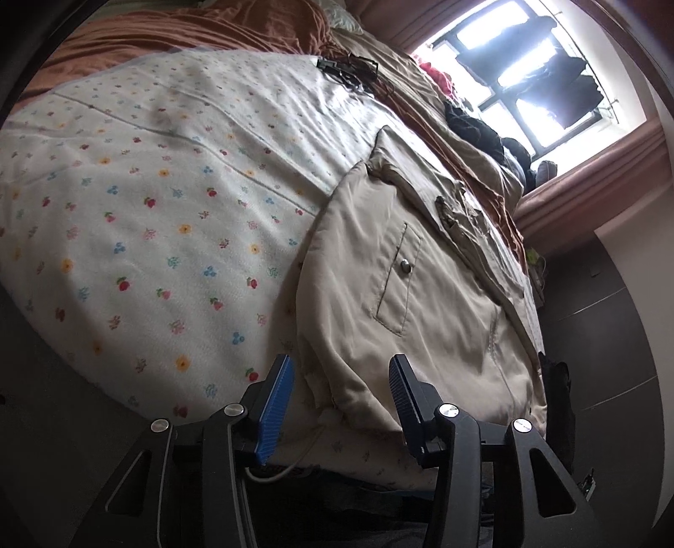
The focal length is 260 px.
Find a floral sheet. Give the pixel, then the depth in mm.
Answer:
[147, 202], 116 mm

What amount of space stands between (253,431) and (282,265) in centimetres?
12.1

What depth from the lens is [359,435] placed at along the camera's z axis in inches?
5.78

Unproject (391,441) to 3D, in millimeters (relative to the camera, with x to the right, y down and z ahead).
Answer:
(38, 105, 158)

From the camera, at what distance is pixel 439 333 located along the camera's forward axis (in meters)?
0.250

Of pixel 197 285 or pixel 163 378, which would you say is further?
pixel 197 285

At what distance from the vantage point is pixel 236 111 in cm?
19.8

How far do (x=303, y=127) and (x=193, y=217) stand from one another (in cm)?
20.6

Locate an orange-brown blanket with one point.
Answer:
(189, 30)

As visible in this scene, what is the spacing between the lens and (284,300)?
16.1 centimetres

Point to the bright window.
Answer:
(528, 63)

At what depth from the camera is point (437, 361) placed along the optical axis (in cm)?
22.7

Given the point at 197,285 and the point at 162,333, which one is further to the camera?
the point at 197,285

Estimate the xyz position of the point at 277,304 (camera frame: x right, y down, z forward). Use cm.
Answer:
(-3.7, 0.7, 15.6)

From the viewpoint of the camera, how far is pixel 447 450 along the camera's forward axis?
57 mm

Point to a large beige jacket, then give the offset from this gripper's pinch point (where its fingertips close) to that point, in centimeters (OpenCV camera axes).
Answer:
[404, 290], offset (6.2, -3.6, 10.3)

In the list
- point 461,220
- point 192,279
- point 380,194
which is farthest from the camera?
point 461,220

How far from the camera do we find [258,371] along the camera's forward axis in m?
0.131

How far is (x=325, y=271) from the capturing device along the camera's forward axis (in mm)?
163

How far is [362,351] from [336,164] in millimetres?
219

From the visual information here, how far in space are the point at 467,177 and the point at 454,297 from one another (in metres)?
0.798
